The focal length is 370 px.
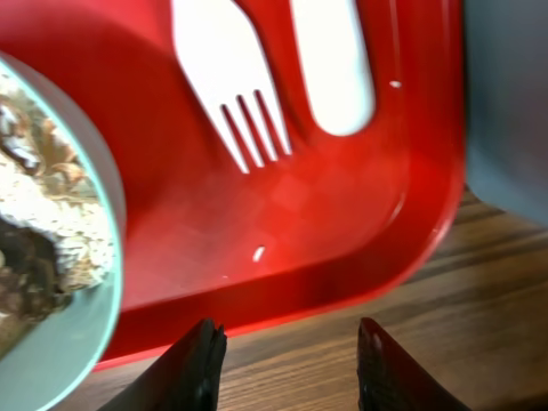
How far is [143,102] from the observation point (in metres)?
0.126

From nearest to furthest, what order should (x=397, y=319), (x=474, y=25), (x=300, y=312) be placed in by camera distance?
(x=474, y=25) → (x=300, y=312) → (x=397, y=319)

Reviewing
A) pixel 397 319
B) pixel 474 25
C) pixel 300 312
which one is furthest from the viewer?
pixel 397 319

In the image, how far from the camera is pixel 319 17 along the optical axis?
4.61 inches

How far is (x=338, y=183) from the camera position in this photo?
14.1 cm

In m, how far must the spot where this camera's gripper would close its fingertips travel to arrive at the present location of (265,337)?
0.072

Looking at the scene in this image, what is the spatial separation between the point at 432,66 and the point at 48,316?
0.517 feet

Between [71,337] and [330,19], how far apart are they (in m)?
0.133

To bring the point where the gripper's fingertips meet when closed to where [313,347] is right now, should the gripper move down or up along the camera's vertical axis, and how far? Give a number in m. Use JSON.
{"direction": "down", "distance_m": 0.030}

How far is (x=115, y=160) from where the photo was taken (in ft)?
0.431

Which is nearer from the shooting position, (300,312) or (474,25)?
(474,25)

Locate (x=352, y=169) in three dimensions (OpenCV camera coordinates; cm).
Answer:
(3.0, -1.4, 14.0)

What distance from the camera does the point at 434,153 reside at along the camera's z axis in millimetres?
133

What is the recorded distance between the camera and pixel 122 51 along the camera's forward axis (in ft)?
0.396

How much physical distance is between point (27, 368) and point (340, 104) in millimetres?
136

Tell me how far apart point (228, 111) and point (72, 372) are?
0.094 meters

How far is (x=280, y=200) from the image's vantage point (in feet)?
0.464

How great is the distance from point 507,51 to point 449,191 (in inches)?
1.91

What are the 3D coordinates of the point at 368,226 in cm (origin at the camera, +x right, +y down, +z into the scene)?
(3.8, 0.9, 14.8)

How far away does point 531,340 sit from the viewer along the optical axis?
0.177 metres

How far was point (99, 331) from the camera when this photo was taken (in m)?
0.110

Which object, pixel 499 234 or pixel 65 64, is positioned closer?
pixel 65 64

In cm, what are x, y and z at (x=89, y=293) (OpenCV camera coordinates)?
(-6.4, 3.1, 13.1)

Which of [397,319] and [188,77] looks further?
[397,319]

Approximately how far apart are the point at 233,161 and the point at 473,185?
0.093m

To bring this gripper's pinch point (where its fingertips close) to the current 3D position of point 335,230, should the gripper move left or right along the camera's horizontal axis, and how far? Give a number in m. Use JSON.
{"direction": "right", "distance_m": 0.021}

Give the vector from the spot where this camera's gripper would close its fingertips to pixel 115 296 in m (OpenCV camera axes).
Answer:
(-0.046, -0.009, 0.008)
